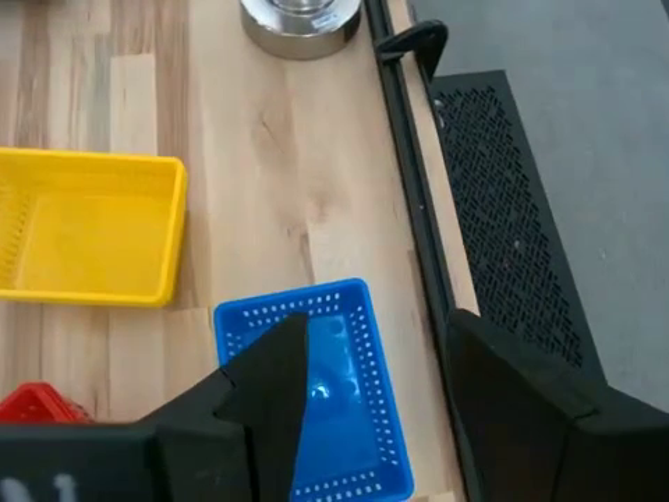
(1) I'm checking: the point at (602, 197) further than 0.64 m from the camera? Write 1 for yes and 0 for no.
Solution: 1
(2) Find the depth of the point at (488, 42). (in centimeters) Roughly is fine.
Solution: 152 cm
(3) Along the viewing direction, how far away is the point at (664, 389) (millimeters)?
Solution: 1196 mm
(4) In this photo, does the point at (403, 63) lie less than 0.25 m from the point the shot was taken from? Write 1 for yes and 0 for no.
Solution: 0
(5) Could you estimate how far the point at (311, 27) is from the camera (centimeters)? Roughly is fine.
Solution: 44 cm
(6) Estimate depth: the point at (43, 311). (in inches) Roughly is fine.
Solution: 15 in
